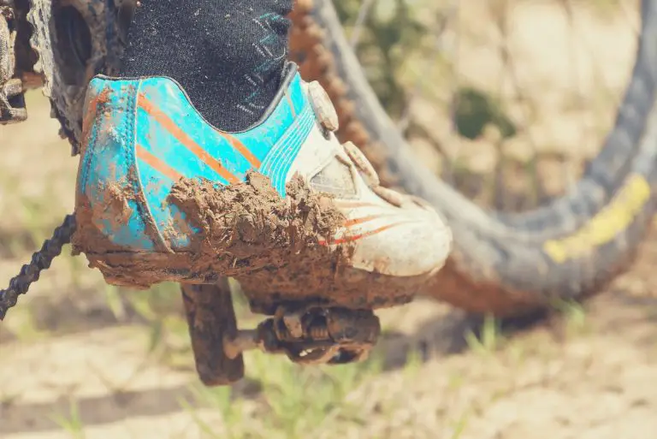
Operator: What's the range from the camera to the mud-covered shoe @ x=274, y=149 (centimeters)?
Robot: About 108 centimeters.
